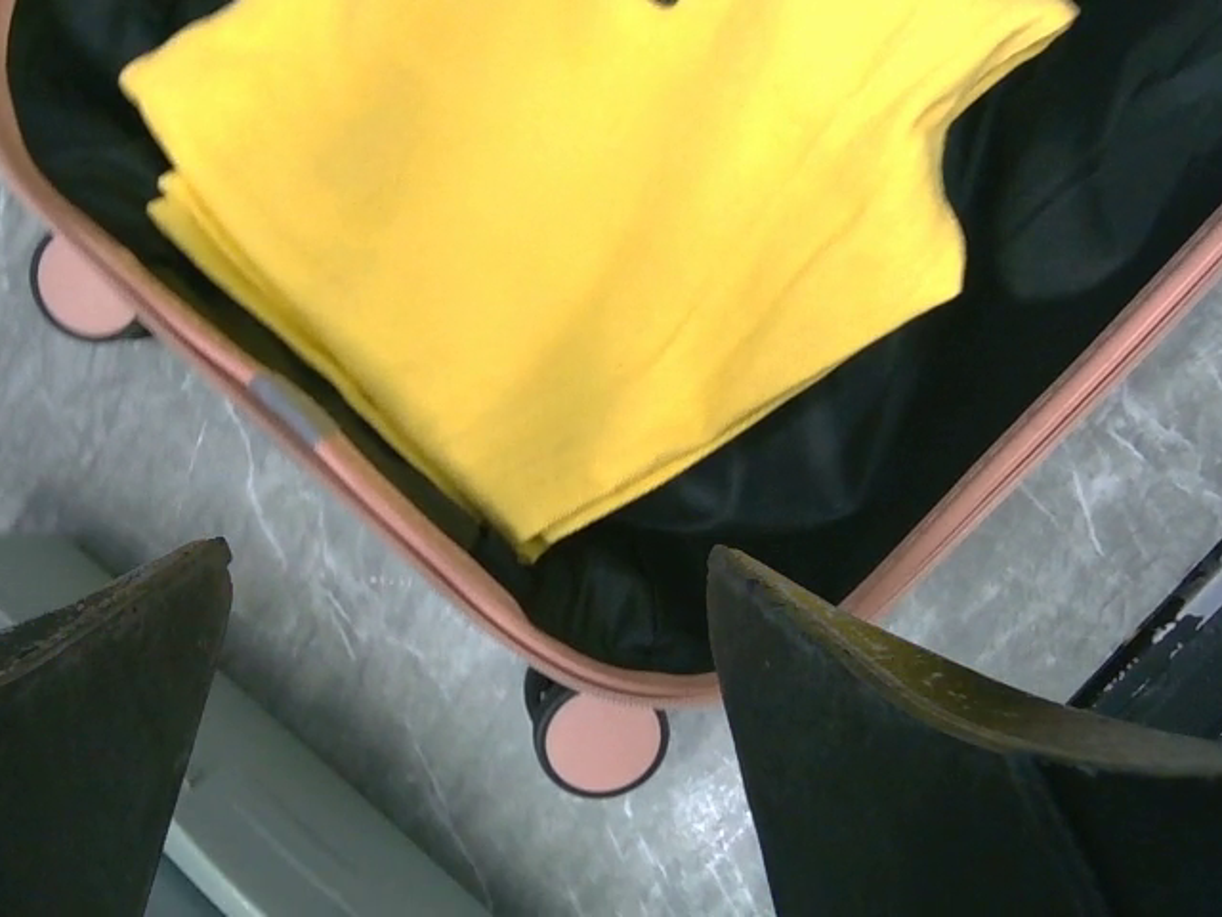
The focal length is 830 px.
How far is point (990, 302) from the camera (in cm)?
30.1
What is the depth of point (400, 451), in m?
0.321
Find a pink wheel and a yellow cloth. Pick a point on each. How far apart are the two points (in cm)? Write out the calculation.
Pink wheel: pixel (81, 304), depth ≈ 35.9 cm
Yellow cloth: pixel (575, 214), depth ≈ 31.8 cm
Gap across the image ≈ 21.4 cm
Depth gap = 35.9 - 31.8 = 4.1 cm
Straight-line distance = √(gap across the image² + depth gap²) = √(21.4² + 4.1²) = 21.8 cm
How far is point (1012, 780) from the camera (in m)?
0.061
